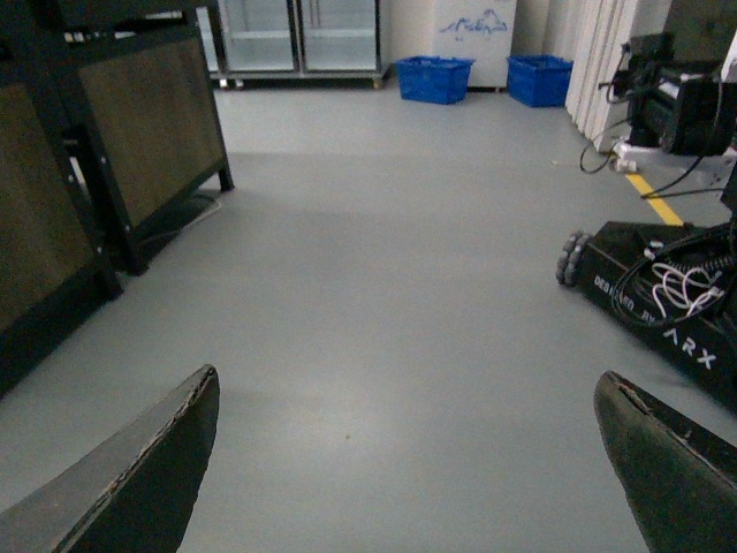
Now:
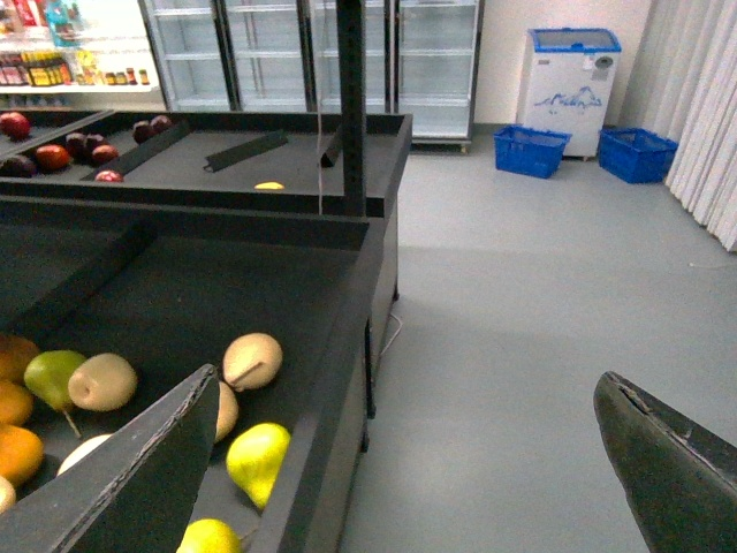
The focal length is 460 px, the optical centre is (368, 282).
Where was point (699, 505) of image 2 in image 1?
on the gripper
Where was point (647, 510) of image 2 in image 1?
on the gripper
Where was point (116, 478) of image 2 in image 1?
on the gripper
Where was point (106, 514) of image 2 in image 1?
on the gripper
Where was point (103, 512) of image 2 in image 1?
on the gripper
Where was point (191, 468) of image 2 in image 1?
on the gripper
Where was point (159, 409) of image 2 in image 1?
on the gripper
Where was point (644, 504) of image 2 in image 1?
on the gripper
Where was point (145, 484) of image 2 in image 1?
on the gripper
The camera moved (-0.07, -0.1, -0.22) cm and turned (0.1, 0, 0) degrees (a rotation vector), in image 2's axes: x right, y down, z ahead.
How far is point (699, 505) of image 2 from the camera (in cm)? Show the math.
In image 1: it moves with the camera, so can't triangulate
Depth by eye ~ 7.2 cm
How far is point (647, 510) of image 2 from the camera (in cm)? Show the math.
In image 1: it moves with the camera, so can't triangulate
Depth by eye ~ 8.4 cm
